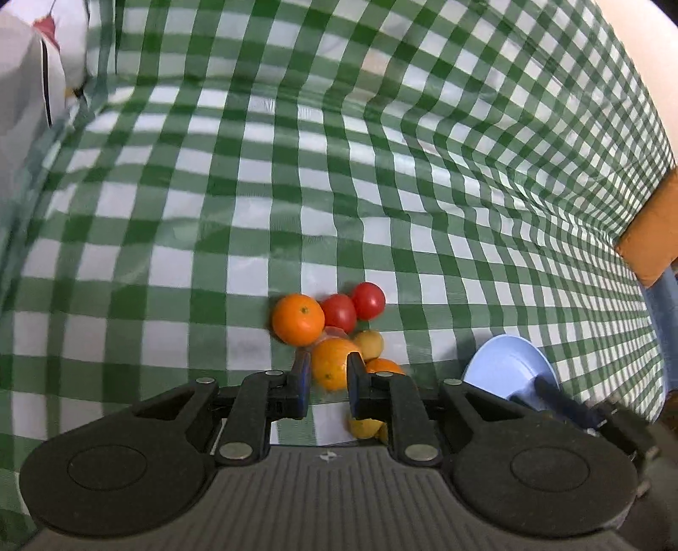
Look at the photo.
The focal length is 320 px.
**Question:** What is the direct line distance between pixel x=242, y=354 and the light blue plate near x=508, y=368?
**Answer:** Around 28.3 centimeters.

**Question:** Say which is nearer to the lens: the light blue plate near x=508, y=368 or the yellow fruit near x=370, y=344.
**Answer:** The yellow fruit.

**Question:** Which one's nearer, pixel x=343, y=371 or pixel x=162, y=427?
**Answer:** Pixel x=162, y=427.

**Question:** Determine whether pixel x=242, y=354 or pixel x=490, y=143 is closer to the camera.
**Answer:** Pixel x=242, y=354.

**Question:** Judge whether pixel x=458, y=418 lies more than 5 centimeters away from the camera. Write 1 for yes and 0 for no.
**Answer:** 1

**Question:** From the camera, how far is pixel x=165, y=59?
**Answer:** Around 26.7 centimeters.

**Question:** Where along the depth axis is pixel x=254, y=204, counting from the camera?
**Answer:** Around 26.9 centimeters.

